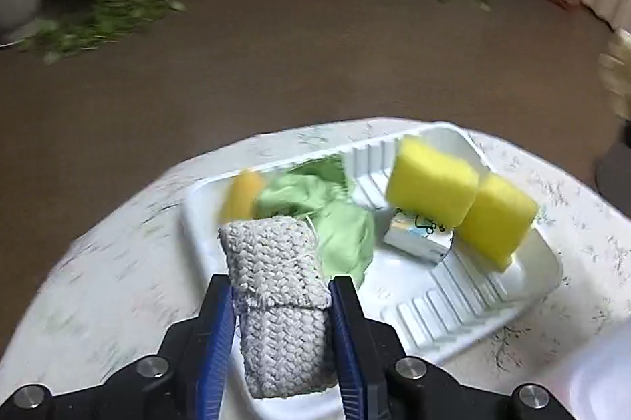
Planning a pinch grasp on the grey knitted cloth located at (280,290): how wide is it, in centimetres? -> 2.6 centimetres
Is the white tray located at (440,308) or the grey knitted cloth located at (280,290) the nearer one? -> The grey knitted cloth
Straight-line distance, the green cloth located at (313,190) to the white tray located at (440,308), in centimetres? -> 13.5 centimetres
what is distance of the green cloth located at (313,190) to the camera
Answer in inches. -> 11.3 inches
